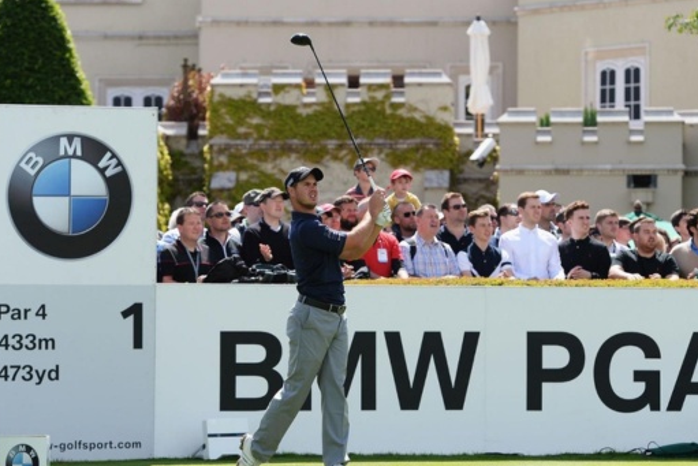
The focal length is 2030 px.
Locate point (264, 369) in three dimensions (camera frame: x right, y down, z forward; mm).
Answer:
(-664, 1071, 15917)

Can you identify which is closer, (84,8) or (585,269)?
(585,269)

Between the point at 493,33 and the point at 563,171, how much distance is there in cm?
1012

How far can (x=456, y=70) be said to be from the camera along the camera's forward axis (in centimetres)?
4799

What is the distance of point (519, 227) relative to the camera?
60.3 ft

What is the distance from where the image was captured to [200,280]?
651 inches

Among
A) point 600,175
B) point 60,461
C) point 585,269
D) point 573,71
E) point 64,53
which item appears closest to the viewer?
point 60,461

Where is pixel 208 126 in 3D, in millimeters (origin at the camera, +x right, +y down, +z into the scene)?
(-2748, -2081, 39677)

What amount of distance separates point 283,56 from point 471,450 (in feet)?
107

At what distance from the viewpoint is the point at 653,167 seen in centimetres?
3872

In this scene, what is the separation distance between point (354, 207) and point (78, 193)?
325 cm

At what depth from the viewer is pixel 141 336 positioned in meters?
15.8

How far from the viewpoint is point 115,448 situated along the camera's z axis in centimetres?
1563

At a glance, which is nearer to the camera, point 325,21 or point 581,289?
point 581,289

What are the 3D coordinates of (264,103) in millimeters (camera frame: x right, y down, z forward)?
(-1645, -2521, 39471)

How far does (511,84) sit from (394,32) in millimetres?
3060

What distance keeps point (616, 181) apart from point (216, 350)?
23733 millimetres

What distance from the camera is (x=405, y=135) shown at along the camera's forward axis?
3937 centimetres

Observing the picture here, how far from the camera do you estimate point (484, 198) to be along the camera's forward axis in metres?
39.3

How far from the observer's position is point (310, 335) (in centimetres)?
1301

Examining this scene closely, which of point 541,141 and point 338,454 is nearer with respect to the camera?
point 338,454

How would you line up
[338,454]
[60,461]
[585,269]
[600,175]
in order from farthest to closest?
[600,175], [585,269], [60,461], [338,454]

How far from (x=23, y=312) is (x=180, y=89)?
88.2 feet
